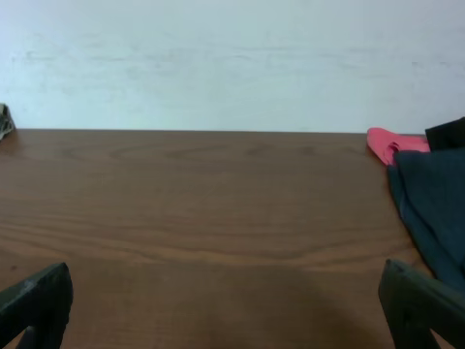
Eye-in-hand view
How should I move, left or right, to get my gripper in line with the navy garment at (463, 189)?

It's right for the navy garment at (463, 189).

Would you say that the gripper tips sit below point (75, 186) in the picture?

Yes.

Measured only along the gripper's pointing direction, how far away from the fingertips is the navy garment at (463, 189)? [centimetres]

That'd be 25.8 cm.

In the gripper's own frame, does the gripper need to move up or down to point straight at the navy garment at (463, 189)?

You'd move down.

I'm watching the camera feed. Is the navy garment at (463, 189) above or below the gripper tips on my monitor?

The navy garment at (463, 189) appears above the gripper tips in the picture.

